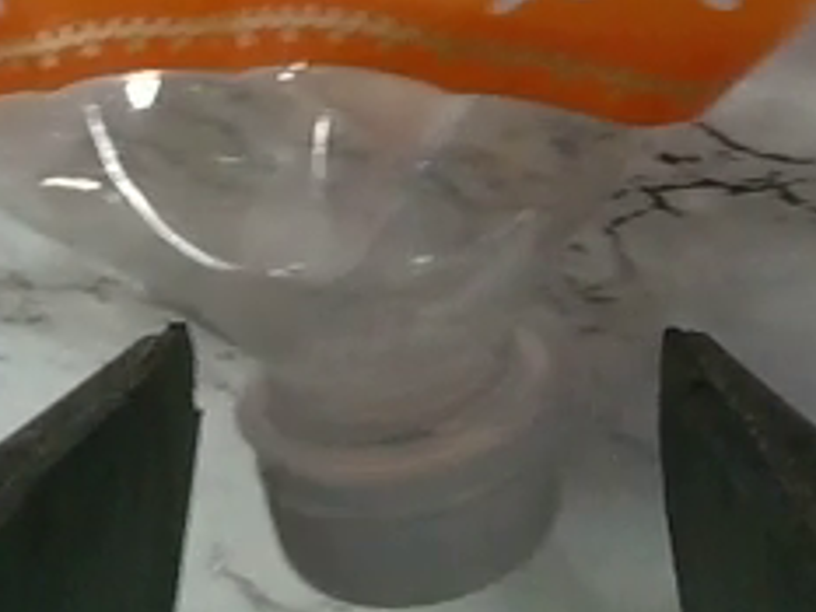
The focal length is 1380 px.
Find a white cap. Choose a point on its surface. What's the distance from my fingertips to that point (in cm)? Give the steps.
Where the fingertips would meet: pixel (422, 368), depth ≈ 14.9 cm
White cap: pixel (390, 526), depth ≈ 12.9 cm
Ahead = object depth − fingertip depth = 12.9 − 14.9 = -2.0 cm
Right of the fingertips ≈ -0.2 cm
Down from the fingertips ≈ 1.2 cm
Total distance = √(ahead² + right² + down²) = √((-2.0)² + (-0.2)² + 1.2²) = 2.3 cm
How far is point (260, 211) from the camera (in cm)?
11.4
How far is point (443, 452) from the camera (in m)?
0.127
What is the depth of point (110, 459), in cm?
11.8
